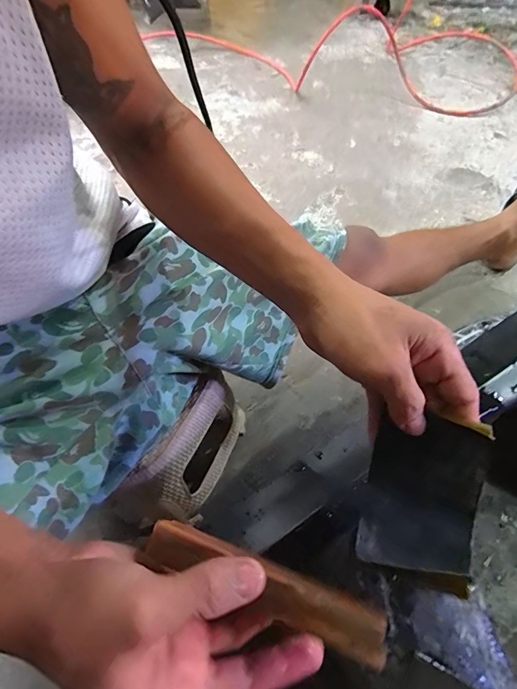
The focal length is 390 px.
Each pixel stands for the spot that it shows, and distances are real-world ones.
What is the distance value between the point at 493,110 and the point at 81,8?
1418mm

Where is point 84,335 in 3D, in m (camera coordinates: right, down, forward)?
(-0.156, -0.009, 0.347)

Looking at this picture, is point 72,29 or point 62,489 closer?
point 72,29

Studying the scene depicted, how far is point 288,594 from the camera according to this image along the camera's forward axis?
20.4cm

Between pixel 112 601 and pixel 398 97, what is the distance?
5.163ft

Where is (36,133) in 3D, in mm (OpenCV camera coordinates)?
(-125, -119, 218)

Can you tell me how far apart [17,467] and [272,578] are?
0.251 m

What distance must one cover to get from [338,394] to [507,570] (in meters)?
0.324

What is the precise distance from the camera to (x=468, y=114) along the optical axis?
122.5 cm

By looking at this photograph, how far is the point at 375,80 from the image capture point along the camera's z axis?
1403mm

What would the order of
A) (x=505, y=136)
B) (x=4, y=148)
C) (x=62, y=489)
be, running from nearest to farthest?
(x=4, y=148) < (x=62, y=489) < (x=505, y=136)

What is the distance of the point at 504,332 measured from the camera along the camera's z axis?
17.99 inches

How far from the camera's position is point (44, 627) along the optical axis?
188mm

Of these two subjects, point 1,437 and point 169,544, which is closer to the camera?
point 169,544

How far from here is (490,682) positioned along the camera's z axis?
28.7 centimetres

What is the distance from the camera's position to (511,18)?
5.502 feet

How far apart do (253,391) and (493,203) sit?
779 mm

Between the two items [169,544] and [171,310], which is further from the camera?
[171,310]

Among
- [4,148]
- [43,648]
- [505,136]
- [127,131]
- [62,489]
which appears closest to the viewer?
[43,648]

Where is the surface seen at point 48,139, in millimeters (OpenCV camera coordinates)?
(-122, -119, 224)

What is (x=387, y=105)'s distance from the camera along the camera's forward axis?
4.196ft

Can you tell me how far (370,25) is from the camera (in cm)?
176.6

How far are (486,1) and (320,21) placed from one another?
2.708ft
